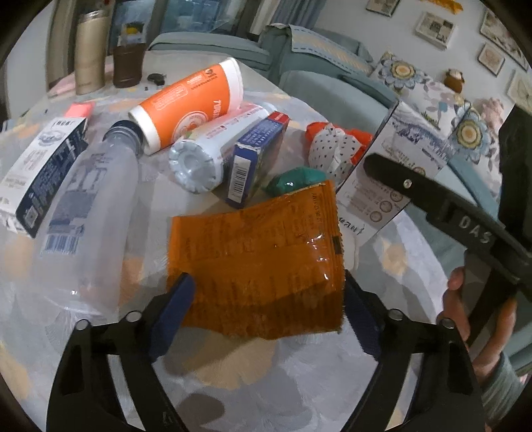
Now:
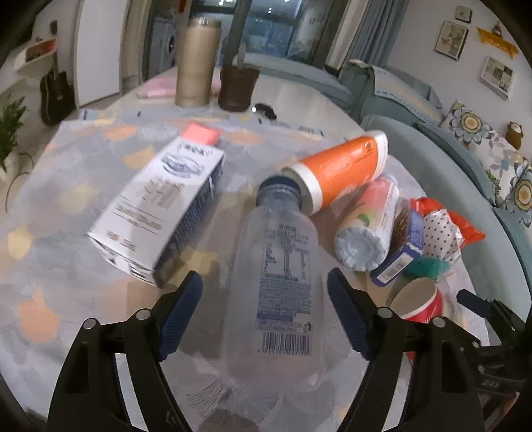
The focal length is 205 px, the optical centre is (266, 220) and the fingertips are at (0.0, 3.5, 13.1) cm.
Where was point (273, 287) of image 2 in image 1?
[65, 199]
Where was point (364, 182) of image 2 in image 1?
[219, 110]
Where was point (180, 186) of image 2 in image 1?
[45, 152]
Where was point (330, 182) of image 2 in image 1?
[161, 112]
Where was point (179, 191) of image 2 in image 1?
[43, 156]
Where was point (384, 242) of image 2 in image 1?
[209, 150]
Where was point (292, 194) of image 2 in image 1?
[124, 133]
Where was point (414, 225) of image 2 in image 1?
[257, 129]
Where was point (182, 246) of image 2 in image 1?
[41, 197]
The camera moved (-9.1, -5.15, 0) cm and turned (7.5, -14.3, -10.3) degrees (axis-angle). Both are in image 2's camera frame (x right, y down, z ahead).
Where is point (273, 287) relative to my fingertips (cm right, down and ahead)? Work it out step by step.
In image 1: (65, 199)
Lens distortion: too large to triangulate
Depth: about 9.8 cm
Right of the camera = (x - centre x) * depth / focal length = (273 - 266) * 9.8 / 205 = 0.3 cm
Down from the camera = (y - centre y) * depth / focal length = (287 - 220) * 9.8 / 205 = 3.2 cm
From the fingertips = (right, down, depth) - fingertips = (0.3, 3.2, 9.8) - (0.0, 3.5, 13.1) = (0.3, -0.3, -3.3) cm
If I closed now, would that point be between the fingertips? maybe
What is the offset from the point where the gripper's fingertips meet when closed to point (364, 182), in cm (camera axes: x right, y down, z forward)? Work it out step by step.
In image 1: (219, 110)
Lens distortion: too large to triangulate
Depth: about 20.7 cm
Right of the camera: about 10.9 cm
Down from the camera: about -4.2 cm
From the fingertips = (right, down, depth) - fingertips = (10.9, -4.2, 20.7) - (0.0, 3.5, 13.1) = (10.9, -7.7, 7.6) cm
If I closed now, would that point be between the fingertips? no
